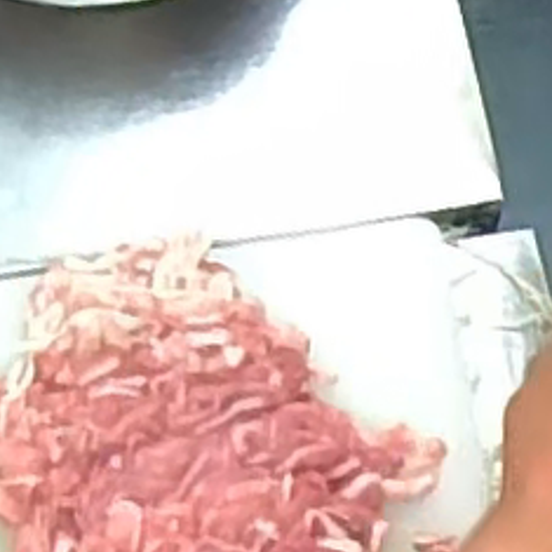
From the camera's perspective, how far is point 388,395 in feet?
1.75

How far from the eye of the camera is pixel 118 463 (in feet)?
1.62

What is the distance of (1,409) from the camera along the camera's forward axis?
52.2 cm

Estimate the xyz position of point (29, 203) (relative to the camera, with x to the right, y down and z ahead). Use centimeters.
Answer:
(-9.7, -2.9, 56.7)

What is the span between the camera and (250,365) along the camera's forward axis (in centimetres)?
51.4

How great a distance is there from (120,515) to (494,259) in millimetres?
180

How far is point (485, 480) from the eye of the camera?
521 mm

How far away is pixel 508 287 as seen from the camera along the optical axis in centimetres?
56.1

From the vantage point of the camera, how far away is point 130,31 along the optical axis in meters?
0.59

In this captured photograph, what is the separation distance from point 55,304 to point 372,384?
0.12 meters

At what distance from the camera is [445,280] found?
561 millimetres

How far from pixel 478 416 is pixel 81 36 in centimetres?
22.7

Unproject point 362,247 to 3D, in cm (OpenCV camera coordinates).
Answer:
(3.4, -1.1, 56.2)

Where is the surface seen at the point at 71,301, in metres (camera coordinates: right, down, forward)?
(-0.074, 0.009, 0.523)

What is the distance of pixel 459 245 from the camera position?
0.57 meters
